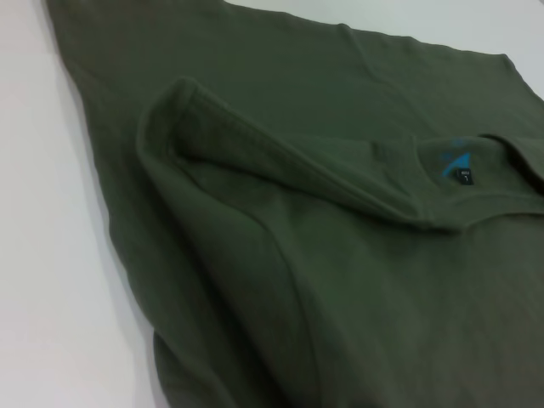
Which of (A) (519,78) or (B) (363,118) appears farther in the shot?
(A) (519,78)

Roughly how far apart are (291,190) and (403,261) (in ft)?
0.252

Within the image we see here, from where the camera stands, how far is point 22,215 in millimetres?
225

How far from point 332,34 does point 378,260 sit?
0.258 meters

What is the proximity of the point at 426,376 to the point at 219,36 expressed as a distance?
272mm

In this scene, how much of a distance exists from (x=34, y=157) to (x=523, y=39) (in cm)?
68.5

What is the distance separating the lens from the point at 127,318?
0.212 metres

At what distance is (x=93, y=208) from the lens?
0.791 ft

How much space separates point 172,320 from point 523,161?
34.0 centimetres

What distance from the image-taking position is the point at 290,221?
277 millimetres

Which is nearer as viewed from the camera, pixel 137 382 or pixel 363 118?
pixel 137 382

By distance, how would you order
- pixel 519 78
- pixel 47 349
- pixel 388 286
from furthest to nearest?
1. pixel 519 78
2. pixel 388 286
3. pixel 47 349

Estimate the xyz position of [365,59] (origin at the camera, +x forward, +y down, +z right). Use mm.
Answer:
(466, -133, 89)

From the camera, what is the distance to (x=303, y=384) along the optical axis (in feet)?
0.730

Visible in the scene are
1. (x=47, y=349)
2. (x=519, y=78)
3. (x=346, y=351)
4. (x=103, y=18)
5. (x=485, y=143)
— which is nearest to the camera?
(x=47, y=349)

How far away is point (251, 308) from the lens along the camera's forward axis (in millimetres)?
232

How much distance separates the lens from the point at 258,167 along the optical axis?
281 millimetres

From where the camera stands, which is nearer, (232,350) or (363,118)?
(232,350)

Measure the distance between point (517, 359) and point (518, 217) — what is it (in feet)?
0.453

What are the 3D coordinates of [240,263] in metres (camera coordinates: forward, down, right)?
(0.239, 0.026, -0.012)

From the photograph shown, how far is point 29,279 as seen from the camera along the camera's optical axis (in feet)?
0.678

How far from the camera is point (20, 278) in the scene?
0.675 ft

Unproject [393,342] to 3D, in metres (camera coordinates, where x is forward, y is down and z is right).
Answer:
(0.252, 0.066, 0.061)
